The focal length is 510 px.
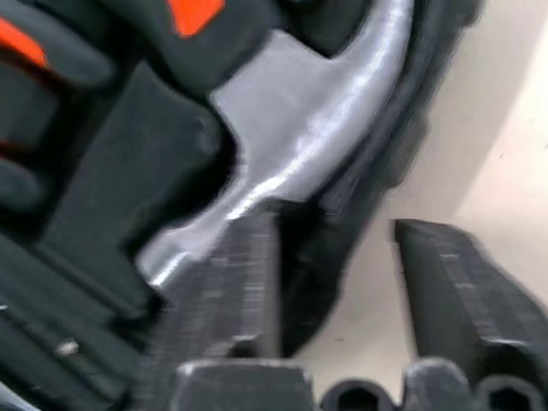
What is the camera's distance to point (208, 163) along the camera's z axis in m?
0.120

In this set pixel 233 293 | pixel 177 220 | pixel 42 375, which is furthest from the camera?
pixel 177 220

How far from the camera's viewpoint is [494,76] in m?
0.125

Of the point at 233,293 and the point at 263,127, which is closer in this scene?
the point at 233,293

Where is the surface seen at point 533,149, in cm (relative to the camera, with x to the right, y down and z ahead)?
(6.2, -1.4, 11.8)

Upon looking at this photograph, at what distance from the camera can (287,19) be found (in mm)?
118

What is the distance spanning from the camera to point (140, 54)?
0.426 ft

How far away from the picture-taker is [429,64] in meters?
0.110

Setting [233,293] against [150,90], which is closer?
[233,293]

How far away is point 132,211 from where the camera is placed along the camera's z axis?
12.1 centimetres

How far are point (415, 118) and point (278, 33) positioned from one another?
0.119ft

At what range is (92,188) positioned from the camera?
124mm

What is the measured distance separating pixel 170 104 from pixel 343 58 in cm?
4.2

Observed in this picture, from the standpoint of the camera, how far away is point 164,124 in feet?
0.403

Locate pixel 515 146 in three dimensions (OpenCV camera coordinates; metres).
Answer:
(0.058, -0.014, 0.120)

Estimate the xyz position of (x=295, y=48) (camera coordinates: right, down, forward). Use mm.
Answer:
(5, -35, 114)

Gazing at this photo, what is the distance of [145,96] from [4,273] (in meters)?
0.054

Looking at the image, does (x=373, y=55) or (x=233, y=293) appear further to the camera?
(x=373, y=55)

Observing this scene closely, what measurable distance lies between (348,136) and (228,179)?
3.2cm

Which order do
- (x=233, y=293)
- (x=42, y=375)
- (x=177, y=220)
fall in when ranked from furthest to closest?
(x=177, y=220), (x=42, y=375), (x=233, y=293)

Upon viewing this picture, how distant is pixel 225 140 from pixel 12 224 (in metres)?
0.059

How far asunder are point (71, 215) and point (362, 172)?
2.77 inches

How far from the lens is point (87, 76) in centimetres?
12.8
